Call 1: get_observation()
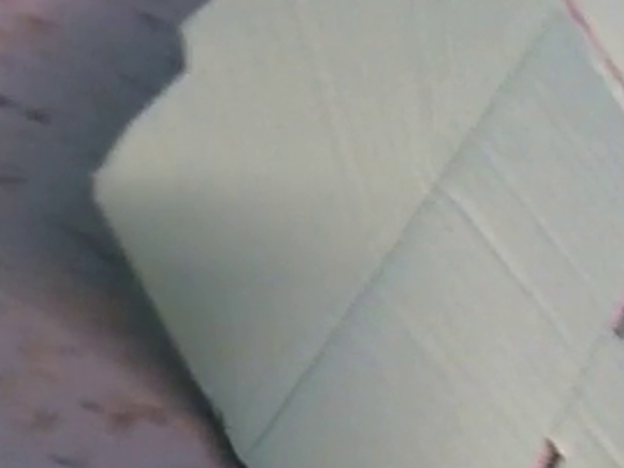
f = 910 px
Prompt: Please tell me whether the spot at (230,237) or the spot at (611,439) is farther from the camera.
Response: spot at (611,439)

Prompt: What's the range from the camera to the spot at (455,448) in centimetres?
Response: 12.7

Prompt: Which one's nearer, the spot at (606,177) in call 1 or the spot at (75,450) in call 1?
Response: spot at (75,450) in call 1

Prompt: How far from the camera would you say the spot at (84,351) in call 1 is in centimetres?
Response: 9.9

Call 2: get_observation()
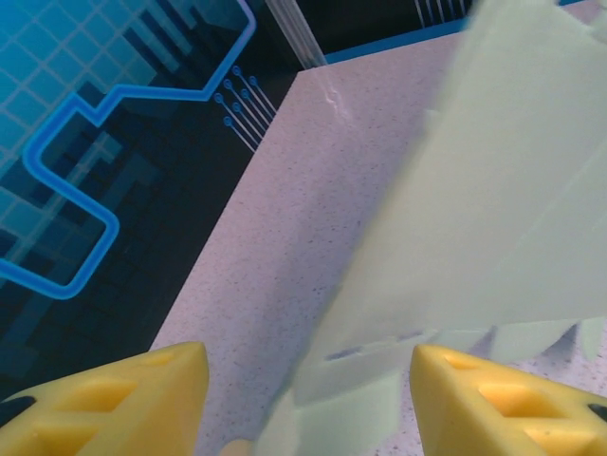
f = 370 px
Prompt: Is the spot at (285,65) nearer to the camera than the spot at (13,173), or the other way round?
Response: spot at (13,173)

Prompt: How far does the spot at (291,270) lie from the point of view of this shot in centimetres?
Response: 51.8

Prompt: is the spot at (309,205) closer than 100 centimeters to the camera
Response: Yes

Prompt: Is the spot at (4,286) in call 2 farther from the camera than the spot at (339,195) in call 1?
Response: Yes

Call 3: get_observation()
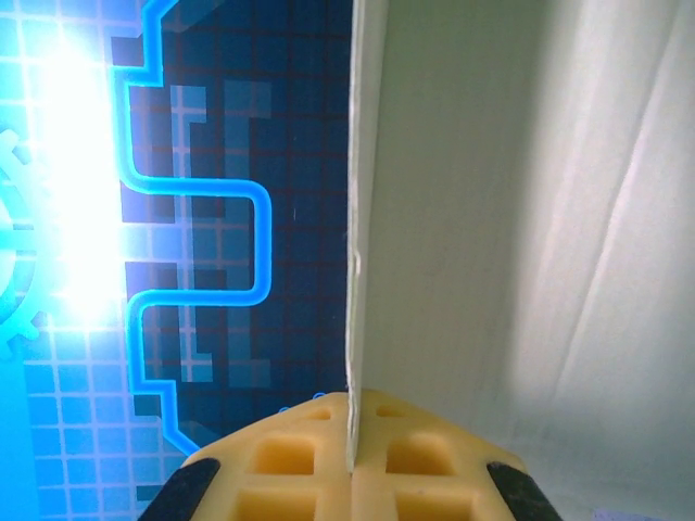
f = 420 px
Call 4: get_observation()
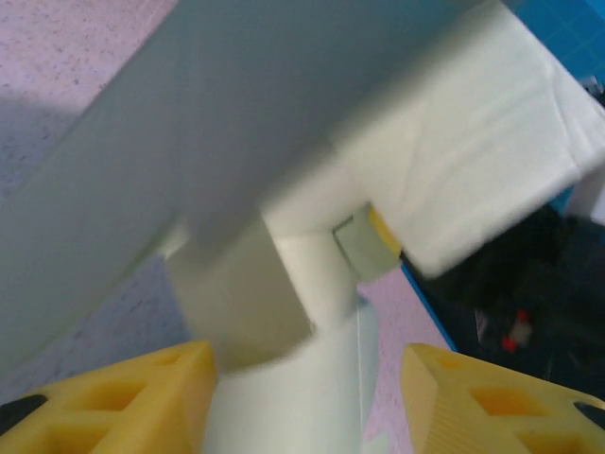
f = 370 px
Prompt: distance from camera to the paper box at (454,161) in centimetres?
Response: 6.8

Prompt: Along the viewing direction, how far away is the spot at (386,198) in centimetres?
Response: 7.2

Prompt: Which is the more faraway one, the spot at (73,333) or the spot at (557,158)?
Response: spot at (73,333)

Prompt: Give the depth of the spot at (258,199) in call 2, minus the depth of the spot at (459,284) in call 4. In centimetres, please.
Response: 46.0

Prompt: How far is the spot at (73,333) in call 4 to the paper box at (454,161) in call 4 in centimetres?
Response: 18.9

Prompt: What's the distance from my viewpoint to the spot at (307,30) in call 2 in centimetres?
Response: 78.8

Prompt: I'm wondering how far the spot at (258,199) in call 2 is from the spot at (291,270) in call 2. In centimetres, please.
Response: 17.9

